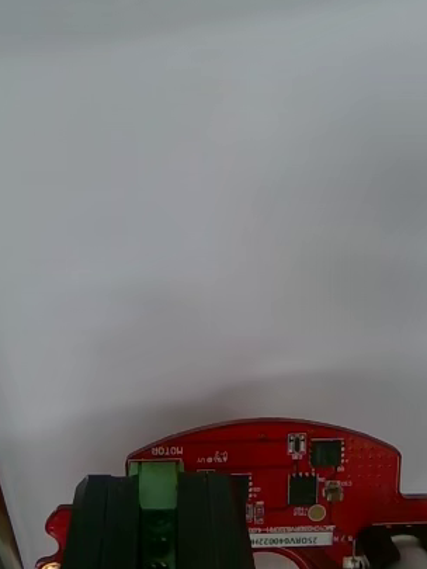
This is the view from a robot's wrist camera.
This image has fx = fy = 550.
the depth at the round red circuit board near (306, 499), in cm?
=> Estimated at 13.0 centimeters.
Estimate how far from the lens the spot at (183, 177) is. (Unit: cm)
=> 12.3 centimeters, roughly.
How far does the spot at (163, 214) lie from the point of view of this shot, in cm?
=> Looks like 12.5 centimeters.
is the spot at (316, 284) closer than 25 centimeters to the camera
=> yep
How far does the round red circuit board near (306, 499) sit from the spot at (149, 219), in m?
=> The distance is about 0.072 meters.
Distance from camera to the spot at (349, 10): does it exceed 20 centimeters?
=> nope
